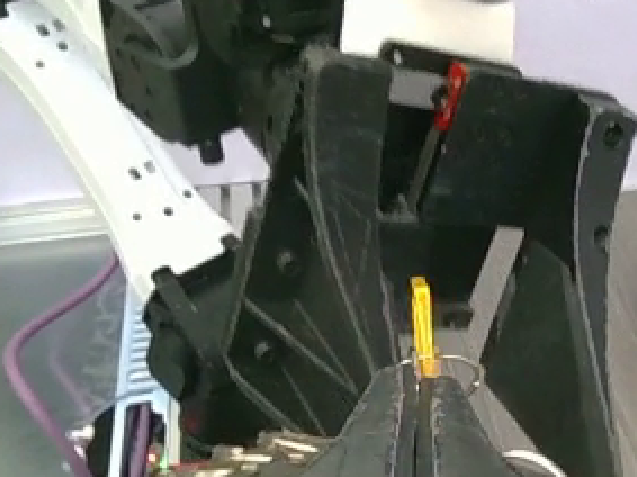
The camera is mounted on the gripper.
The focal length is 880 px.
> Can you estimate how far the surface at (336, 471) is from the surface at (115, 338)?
I get 628 millimetres.
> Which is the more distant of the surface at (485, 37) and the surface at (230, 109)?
The surface at (230, 109) is the more distant one.
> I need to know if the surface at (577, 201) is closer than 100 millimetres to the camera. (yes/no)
no
